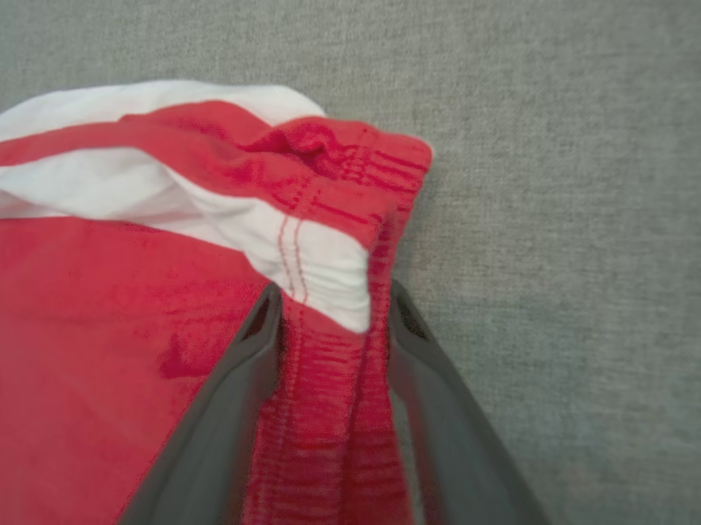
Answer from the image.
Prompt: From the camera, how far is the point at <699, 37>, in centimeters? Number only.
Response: 9.4

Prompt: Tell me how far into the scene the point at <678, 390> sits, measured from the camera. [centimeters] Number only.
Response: 9.0

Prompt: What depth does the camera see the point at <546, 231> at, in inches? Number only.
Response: 3.9

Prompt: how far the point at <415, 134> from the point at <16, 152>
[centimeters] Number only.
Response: 14.3

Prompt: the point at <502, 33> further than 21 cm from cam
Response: No

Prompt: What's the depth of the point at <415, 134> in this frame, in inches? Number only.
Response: 4.2

